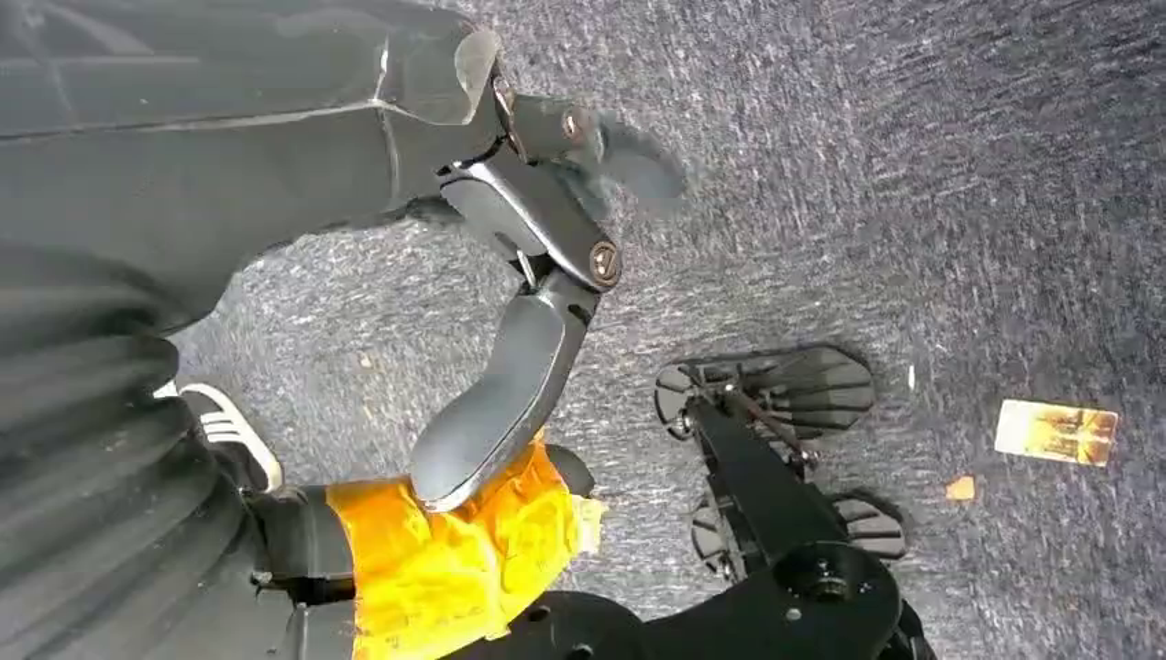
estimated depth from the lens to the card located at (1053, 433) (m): 0.54
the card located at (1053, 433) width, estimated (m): 0.05
